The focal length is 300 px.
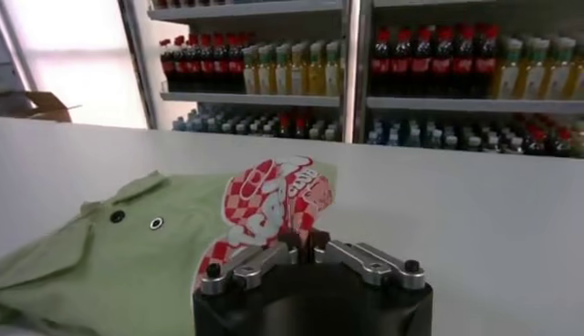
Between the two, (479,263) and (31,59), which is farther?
(31,59)

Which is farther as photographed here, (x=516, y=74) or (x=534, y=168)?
(x=516, y=74)

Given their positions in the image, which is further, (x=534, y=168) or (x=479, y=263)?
(x=534, y=168)

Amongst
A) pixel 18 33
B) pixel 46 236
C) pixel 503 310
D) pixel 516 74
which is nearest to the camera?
pixel 503 310

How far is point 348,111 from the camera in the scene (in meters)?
1.12

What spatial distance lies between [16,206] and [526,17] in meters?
1.68

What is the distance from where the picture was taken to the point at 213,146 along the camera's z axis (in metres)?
0.56

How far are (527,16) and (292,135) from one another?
106.9cm

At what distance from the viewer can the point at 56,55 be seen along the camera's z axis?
7.771 ft

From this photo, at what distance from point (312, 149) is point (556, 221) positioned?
340 mm

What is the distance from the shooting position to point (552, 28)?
121.1 cm

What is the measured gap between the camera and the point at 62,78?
2452mm

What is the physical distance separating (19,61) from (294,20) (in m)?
2.48

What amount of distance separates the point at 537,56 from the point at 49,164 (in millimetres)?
1358

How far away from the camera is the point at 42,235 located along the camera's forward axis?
0.34m

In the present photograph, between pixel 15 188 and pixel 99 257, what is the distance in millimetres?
291

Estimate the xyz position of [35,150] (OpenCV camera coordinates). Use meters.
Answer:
(-0.515, -0.042, 0.593)

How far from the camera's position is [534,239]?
30.1 centimetres

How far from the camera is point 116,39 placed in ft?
7.05

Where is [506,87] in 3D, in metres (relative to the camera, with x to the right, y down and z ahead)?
(0.735, -0.293, 1.043)

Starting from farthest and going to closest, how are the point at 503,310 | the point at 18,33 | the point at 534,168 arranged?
the point at 18,33 > the point at 534,168 > the point at 503,310

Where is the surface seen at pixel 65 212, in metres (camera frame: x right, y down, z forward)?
(-0.291, 0.051, 0.379)

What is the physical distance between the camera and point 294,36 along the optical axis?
1.49m
